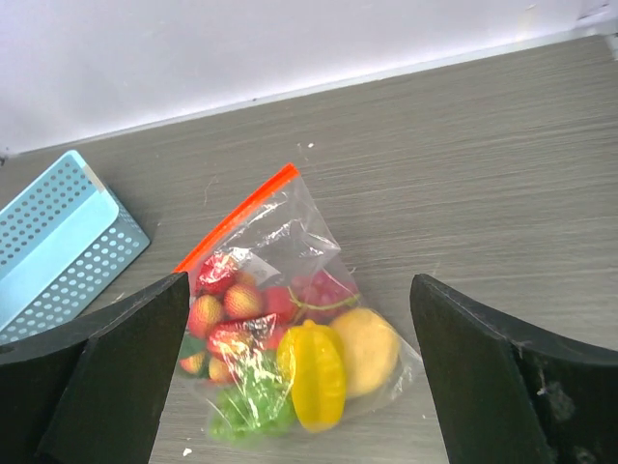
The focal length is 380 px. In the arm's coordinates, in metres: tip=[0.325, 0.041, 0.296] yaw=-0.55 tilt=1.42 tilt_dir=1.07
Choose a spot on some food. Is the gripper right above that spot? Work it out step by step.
Food: at (370, 338)
Where the gripper would land: (379, 380)
Gap right in the image ≈ -0.004 m
Gap up in the image ≈ 0.033 m
Image right, in the arm's axes = (cos(yaw), sin(yaw)) = (cos(-0.55), sin(-0.55)) = (0.853, -0.523)
Image up, in the arm's axes = (-sin(yaw), cos(yaw)) = (0.523, 0.853)
Move = gap right * image right + gap up * image up = -0.004 * (0.853, -0.523) + 0.033 * (0.523, 0.853) = (0.014, 0.030) m
Target = tip + move = (0.325, 0.041) + (0.014, 0.030) = (0.339, 0.071) m
Distance to move = sqrt(0.014^2 + 0.030^2) = 0.033 m
Lined up (within 0.02 m)? 0.033 >= 0.02, so no
